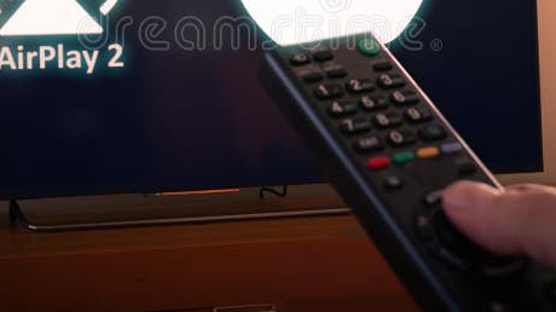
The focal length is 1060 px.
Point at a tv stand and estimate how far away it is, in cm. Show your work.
Position in the image: (190, 214)
Edge pixels: (9, 221), (347, 207)
Size in pixels = √((347 - 9)² + (221 - 207)²) = 338 px
Real size ≈ 55.0 cm
Depth = focal length × real size / size in pixels = 1060 × 55.0 / 338 = 172.5 cm
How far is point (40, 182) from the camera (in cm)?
168.4
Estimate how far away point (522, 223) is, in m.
0.98
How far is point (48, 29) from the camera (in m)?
1.70
